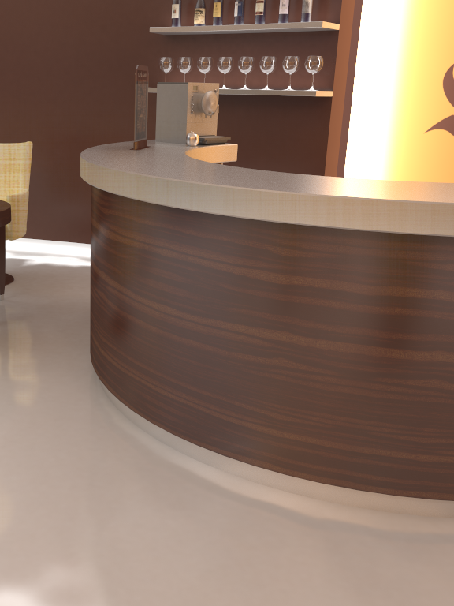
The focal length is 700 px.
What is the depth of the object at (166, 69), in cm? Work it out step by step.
Opposite edges: (165, 56), (165, 82)
Real size: about 19.3 cm
Size in pixels = 82 - 56 = 26 px
Distance = focal length * real size / size in pixels = 700 * 19.3 / 26 = 519.6 cm
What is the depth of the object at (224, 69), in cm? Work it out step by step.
Opposite edges: (225, 56), (222, 89)
Real size: about 23.8 cm
Size in pixels = sqrt((225 - 222)^2 + (89 - 56)^2) = 33 px
Distance = focal length * real size / size in pixels = 700 * 23.8 / 33 = 504.8 cm
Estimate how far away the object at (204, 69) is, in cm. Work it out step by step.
Opposite edges: (209, 56), (204, 81)
Real size: about 18.9 cm
Size in pixels = sqrt((209 - 204)^2 + (81 - 56)^2) = 25 px
Distance = focal length * real size / size in pixels = 700 * 18.9 / 25 = 529.2 cm
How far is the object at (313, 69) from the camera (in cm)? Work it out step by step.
Opposite edges: (313, 55), (313, 90)
Real size: about 23.5 cm
Size in pixels = 90 - 55 = 35 px
Distance = focal length * real size / size in pixels = 700 * 23.5 / 35 = 470.0 cm
